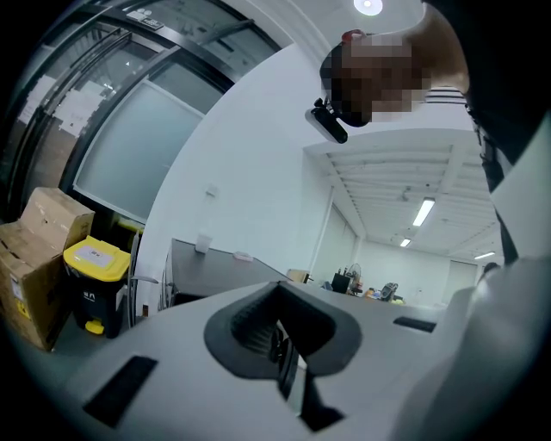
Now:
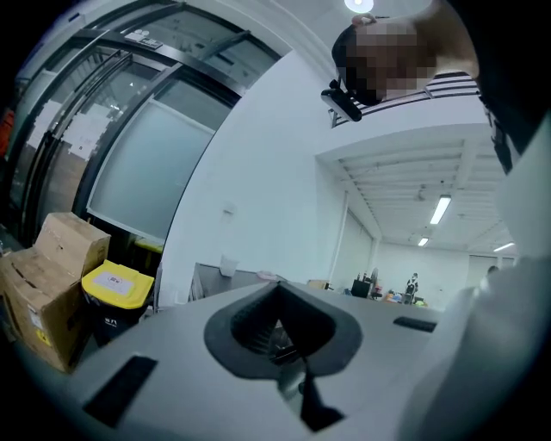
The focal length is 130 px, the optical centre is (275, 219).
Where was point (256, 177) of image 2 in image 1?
[241, 163]
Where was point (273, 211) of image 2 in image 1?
[256, 197]
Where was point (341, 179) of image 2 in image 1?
[328, 174]
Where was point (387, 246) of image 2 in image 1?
[370, 245]
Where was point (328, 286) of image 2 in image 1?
[308, 277]
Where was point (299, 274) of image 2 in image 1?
[280, 263]
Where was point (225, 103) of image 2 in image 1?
[218, 89]
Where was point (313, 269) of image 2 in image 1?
[294, 259]
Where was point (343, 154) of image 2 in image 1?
[331, 149]
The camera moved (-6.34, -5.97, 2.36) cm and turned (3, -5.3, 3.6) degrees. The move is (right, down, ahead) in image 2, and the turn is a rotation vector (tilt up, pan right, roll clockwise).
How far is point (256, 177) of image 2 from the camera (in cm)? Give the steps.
In image 1: (241, 163)
Lens distortion: small
With the camera's turn undone = (241, 163) rotated by (-3, 5.3, -3.6) degrees = (251, 174)
Parallax in x = 251 − 256 = -5 px, too small to triangulate
Estimated depth ≈ 113.8 cm
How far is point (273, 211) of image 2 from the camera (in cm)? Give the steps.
In image 1: (256, 197)
Lens distortion: small
With the camera's turn undone = (256, 197) rotated by (-3, 5.3, -3.6) degrees = (267, 205)
Parallax in x = 267 − 273 = -6 px, too small to triangulate
Estimated depth ≈ 127.2 cm
